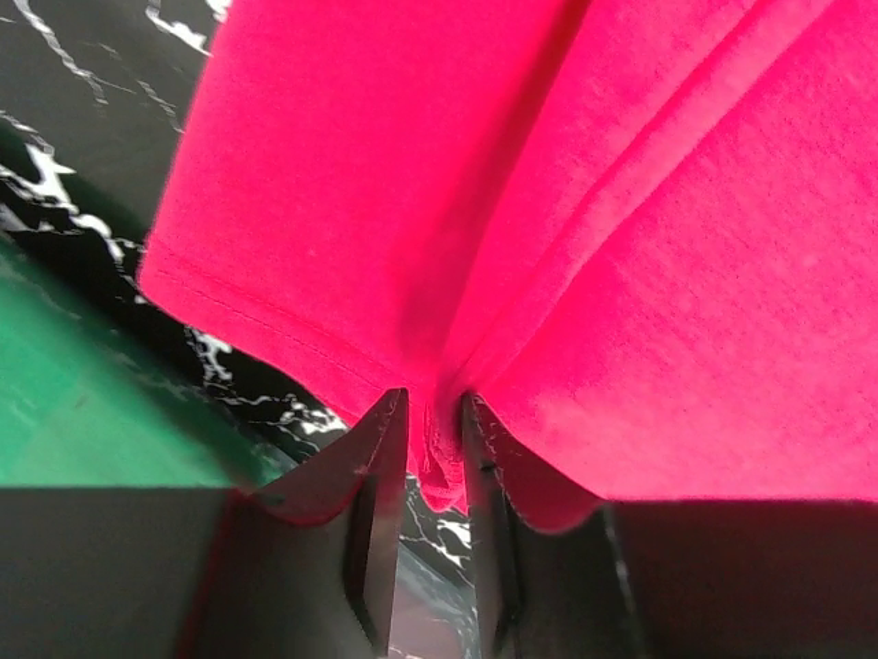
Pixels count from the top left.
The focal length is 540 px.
<question>lateral offset of the cloth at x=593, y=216 from the gripper fingers? A rough figure will do.</question>
<answer>4 centimetres right</answer>
<question>How far to go forward till I'm level with the cloth? A rough figure will do.</question>
<answer>About 2 centimetres</answer>
